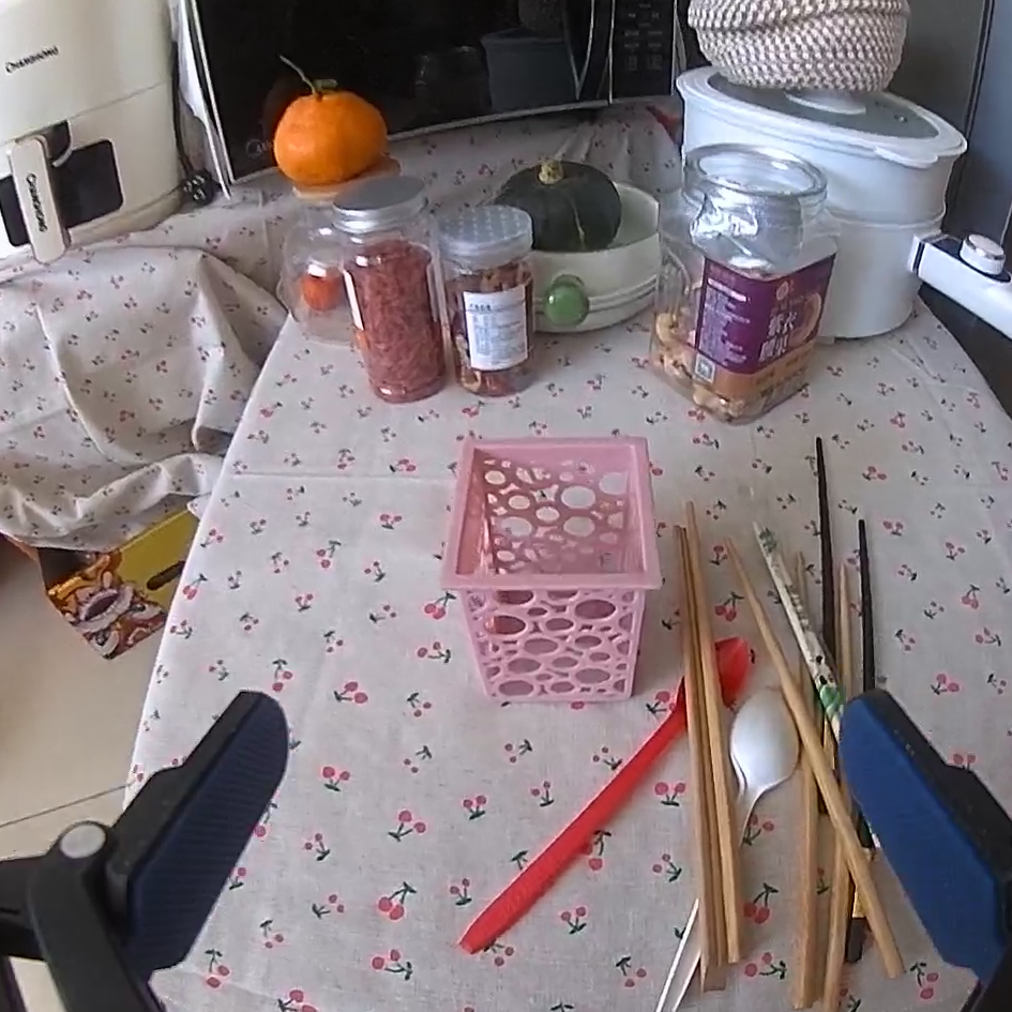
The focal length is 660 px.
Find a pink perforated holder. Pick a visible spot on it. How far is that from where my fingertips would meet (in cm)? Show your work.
Where the fingertips would meet: pixel (558, 684), depth ≈ 13.1 cm
Pink perforated holder: pixel (549, 542), depth ≈ 30.9 cm
Forward = object depth - fingertip depth = 30.9 - 13.1 = 17.8 cm
Right of the fingertips ≈ -0.5 cm
Down from the fingertips ≈ -2.1 cm
Total distance = sqrt(forward^2 + right^2 + down^2) = sqrt(17.8^2 + (-0.5)^2 + (-2.1)^2) = 17.9 cm
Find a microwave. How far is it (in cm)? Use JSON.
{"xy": [455, 1], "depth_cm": 43.1}
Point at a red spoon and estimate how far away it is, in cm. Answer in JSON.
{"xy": [735, 653], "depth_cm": 30.1}
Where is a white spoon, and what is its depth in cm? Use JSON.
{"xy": [764, 736], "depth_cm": 26.6}
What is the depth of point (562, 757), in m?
0.278
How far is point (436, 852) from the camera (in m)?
0.248
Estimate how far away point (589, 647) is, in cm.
25.9
